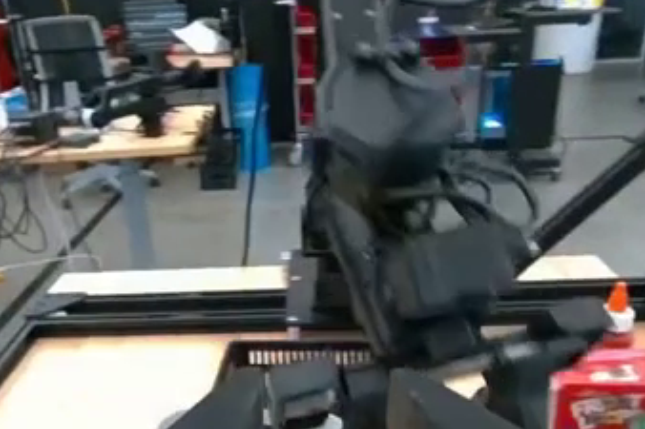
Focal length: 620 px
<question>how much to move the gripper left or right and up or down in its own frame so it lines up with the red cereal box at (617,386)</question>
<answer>right: 7.5in, down: 4.6in</answer>
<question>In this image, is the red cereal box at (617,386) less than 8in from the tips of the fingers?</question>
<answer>no</answer>
